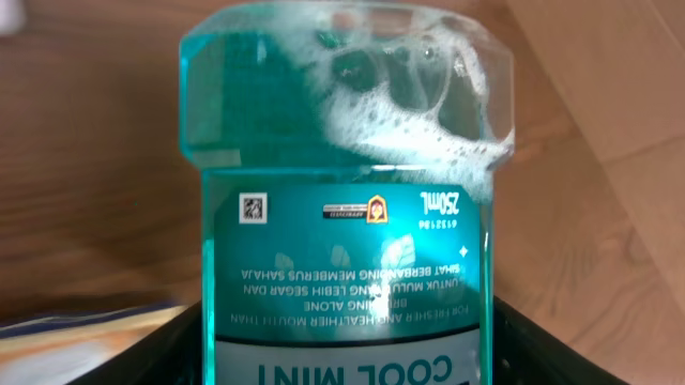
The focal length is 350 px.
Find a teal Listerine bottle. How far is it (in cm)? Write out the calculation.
Position in the image: (348, 124)
Endpoints: (203, 193), (491, 193)
Apparent span = 491 - 203 = 288 px
True span ≈ 6.1 cm
Distance from the camera = focal length * true span / apparent span = 350 * 6.1 / 288 = 7.4 cm
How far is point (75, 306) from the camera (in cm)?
18.5
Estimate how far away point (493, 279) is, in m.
0.38
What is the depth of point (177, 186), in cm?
23.3
